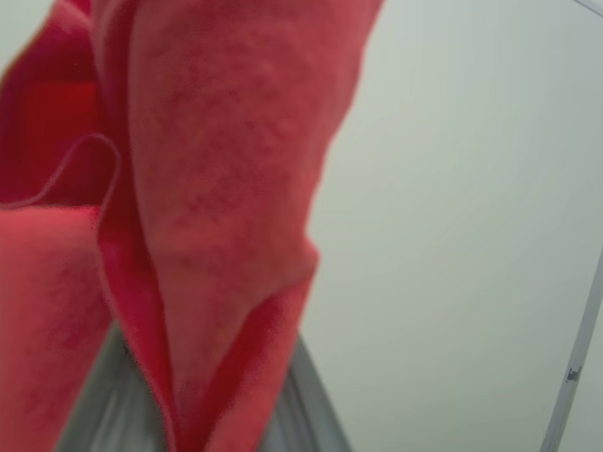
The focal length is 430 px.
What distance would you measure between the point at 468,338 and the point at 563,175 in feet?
1.277

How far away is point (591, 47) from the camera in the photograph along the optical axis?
0.945 meters

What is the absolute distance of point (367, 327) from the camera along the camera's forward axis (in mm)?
824

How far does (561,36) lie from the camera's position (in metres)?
0.898

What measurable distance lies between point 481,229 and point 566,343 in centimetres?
42.2

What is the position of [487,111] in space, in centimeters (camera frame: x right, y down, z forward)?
(33.5, -21.1, 84.6)

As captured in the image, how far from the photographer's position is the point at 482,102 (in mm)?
834

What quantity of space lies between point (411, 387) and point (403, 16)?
2.240 ft

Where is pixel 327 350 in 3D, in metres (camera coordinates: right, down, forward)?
(0.041, 0.218, 0.793)

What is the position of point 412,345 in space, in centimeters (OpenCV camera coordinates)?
(20.4, 22.5, 88.6)

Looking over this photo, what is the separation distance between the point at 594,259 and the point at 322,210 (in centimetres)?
72.4

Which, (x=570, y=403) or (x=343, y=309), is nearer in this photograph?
(x=343, y=309)

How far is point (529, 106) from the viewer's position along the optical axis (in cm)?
89.4

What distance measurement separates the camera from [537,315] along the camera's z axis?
1041mm

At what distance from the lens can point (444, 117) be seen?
2.628 ft

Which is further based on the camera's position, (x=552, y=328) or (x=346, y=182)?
(x=552, y=328)

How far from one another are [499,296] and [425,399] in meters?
0.256

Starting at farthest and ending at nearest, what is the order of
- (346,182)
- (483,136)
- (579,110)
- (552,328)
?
(552,328), (579,110), (483,136), (346,182)

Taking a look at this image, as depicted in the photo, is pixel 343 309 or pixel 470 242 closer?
pixel 343 309

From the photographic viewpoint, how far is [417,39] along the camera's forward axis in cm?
73.5

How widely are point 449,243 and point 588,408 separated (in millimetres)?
513

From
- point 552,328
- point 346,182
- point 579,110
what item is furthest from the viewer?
point 552,328

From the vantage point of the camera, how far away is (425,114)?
0.780m
